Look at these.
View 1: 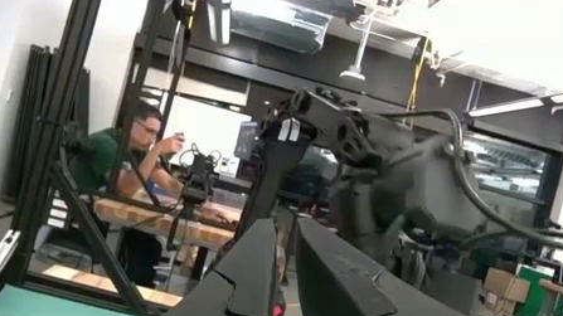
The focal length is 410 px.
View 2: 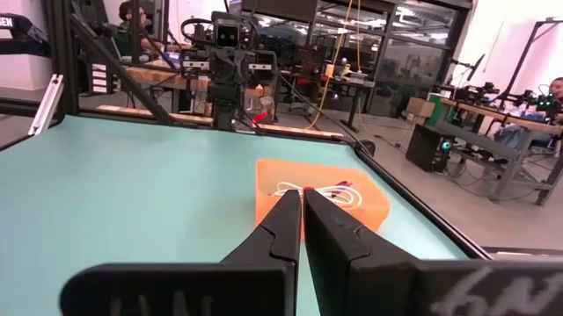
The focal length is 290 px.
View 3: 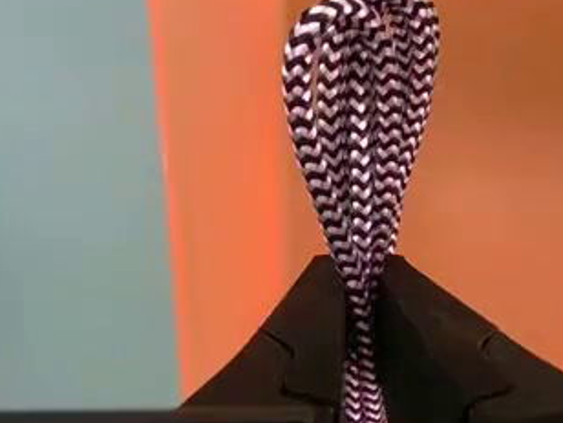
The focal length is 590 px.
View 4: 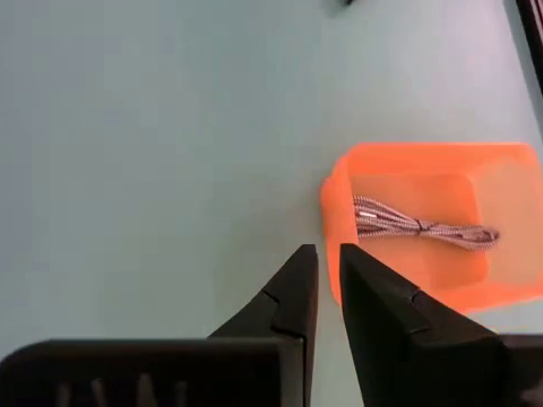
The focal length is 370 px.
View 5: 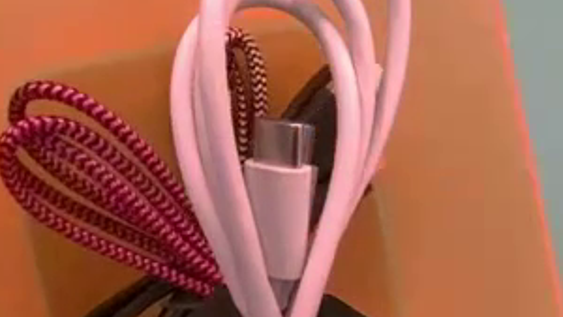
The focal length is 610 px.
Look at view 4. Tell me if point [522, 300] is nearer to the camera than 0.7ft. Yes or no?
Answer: No.
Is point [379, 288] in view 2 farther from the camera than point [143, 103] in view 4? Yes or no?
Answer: No.
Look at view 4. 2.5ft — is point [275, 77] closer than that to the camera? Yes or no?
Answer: Yes.
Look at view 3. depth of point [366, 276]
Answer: About 0.3ft.
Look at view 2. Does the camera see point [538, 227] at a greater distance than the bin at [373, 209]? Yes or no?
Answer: Yes.
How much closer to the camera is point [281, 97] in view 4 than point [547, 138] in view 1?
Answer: 17.3ft.
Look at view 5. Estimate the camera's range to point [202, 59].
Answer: About 0.3ft.
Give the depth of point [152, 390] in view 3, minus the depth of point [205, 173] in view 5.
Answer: 0.6ft.
